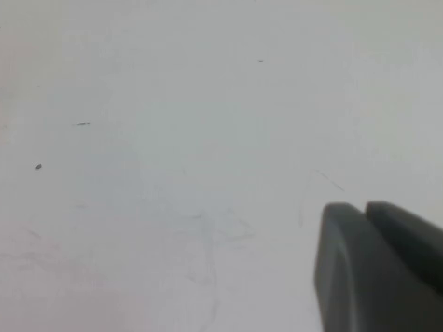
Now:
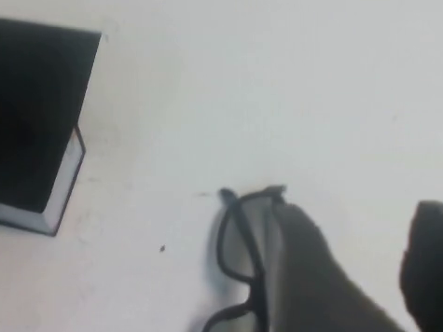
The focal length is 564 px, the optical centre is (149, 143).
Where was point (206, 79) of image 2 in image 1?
[81, 47]
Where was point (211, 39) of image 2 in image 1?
[85, 22]
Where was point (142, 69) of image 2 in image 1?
[18, 46]
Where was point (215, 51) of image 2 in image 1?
[89, 29]
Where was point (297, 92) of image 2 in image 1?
[165, 47]
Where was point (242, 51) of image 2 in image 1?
[113, 27]
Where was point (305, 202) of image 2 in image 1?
[179, 117]
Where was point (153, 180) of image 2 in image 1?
[27, 119]
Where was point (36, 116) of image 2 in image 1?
out of view
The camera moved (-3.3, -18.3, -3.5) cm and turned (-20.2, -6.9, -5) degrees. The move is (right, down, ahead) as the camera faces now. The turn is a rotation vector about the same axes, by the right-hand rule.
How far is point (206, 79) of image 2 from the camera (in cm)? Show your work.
In image 1: (81, 47)
Lens distortion: small
With the camera's turn undone = (81, 47) rotated by (20.2, 6.9, 5) degrees = (165, -183)
Parallax in y = -183 - 79 = -262 px
Pixels from centre = -183 - 143 = -326 px
Depth = (focal length * move down - pixels from centre * move ahead) / parallax = (564 * (-18.3) - (-326) * (-3.5)) / (-262) = (-10321.2 - 1141) / (-262) = -11462.2 / (-262) = 43.7 cm
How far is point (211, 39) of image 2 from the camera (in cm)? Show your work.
In image 1: (85, 22)
Lens distortion: small
With the camera's turn undone = (85, 22) rotated by (20.2, 6.9, 5) degrees = (171, -215)
Parallax in y = -215 - 39 = -254 px
Pixels from centre = -215 - 143 = -358 px
Depth = (focal length * move down - pixels from centre * move ahead) / parallax = (564 * (-18.3) - (-358) * (-3.5)) / (-254) = (-10321.2 - 1253) / (-254) = -11574.2 / (-254) = 45.6 cm
